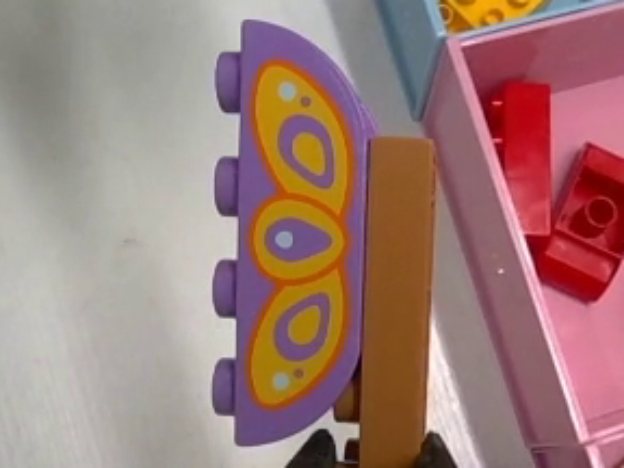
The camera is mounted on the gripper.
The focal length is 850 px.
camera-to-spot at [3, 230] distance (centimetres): 36
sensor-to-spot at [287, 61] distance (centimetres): 13
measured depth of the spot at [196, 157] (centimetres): 37
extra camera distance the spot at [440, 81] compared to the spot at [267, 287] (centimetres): 20
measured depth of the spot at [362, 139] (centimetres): 13
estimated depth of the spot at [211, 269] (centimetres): 36
